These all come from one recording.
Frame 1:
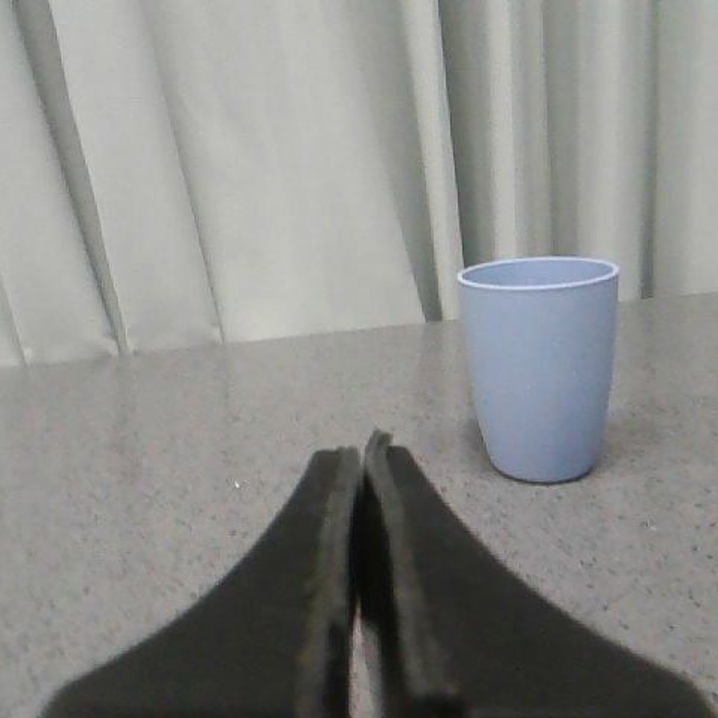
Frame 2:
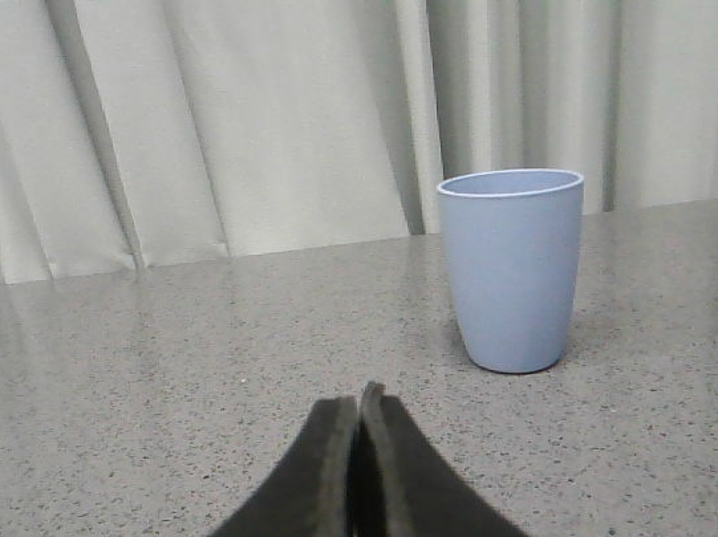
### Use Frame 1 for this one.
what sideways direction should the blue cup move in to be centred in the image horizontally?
Left.

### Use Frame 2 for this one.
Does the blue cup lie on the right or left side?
Right.

